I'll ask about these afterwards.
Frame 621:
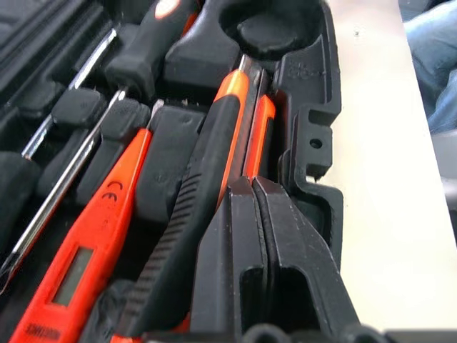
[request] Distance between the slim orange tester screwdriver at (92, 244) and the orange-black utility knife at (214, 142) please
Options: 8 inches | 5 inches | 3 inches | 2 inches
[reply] 2 inches
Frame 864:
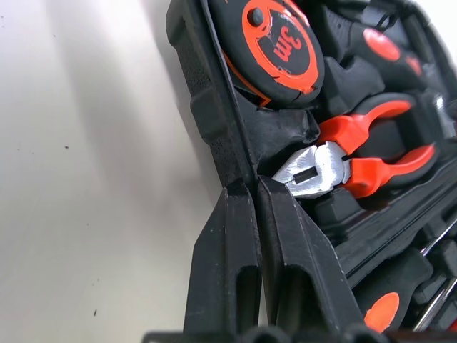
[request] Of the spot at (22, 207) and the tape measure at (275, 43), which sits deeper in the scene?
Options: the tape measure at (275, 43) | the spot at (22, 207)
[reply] the tape measure at (275, 43)
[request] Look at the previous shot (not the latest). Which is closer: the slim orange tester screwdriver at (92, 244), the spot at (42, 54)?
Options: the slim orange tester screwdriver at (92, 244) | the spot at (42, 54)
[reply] the slim orange tester screwdriver at (92, 244)
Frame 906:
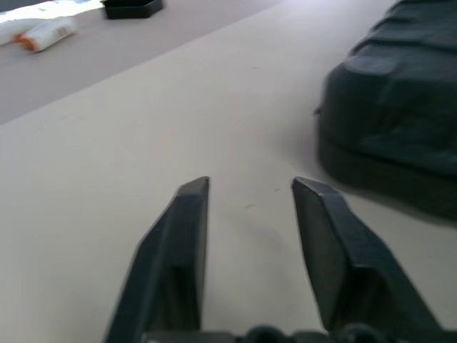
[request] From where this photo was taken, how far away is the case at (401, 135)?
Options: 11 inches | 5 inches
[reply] 5 inches
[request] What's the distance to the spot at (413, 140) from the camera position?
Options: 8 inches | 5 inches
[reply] 5 inches
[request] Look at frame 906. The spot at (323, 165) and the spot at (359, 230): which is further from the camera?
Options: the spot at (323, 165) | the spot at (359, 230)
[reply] the spot at (323, 165)
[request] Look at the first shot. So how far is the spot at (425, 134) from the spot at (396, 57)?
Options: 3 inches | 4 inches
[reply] 3 inches
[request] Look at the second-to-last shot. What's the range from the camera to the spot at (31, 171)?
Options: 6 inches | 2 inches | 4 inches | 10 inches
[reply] 4 inches
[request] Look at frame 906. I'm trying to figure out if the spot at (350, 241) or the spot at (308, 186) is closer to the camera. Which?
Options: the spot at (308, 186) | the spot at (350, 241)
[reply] the spot at (350, 241)
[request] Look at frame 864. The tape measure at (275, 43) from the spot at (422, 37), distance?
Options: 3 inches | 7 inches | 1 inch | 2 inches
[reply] 7 inches
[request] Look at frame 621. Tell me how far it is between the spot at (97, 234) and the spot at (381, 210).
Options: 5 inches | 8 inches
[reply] 5 inches
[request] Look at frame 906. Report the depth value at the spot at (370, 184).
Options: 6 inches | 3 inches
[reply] 6 inches
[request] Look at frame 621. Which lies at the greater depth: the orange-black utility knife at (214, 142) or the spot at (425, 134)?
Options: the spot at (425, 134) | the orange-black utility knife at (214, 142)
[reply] the spot at (425, 134)
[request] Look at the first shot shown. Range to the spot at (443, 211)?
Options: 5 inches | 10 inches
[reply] 5 inches
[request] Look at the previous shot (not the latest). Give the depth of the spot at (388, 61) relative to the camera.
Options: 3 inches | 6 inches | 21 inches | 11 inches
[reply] 6 inches
